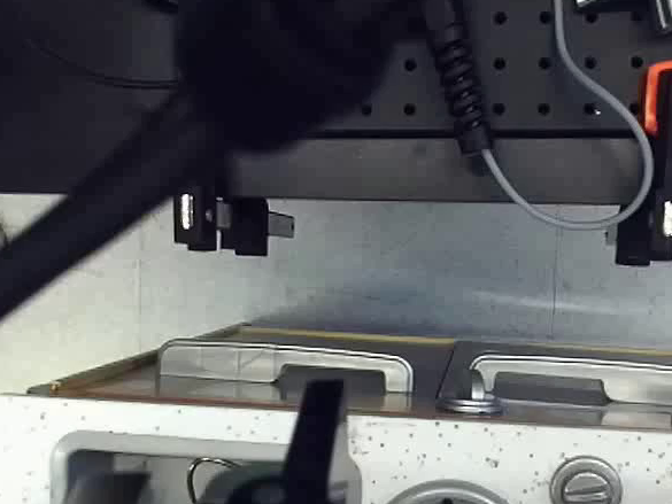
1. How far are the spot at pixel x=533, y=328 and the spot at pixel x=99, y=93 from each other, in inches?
The direct distance between the spot at pixel x=533, y=328 and the spot at pixel x=99, y=93 works out to 30.7 inches.
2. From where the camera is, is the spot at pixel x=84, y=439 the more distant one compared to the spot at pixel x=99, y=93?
yes
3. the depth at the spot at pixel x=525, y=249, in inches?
From the viewpoint of this photo, the spot at pixel x=525, y=249 is 47.1 inches away.
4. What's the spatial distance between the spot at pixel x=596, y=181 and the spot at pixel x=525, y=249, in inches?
The distance of the spot at pixel x=596, y=181 from the spot at pixel x=525, y=249 is about 27.5 inches.
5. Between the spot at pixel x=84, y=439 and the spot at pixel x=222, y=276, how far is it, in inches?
distance from the spot at pixel x=222, y=276 to the spot at pixel x=84, y=439 is roughly 24.2 inches
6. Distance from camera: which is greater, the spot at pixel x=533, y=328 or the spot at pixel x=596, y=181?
In this photo, of the spot at pixel x=533, y=328 and the spot at pixel x=596, y=181, the more distant one is the spot at pixel x=533, y=328.
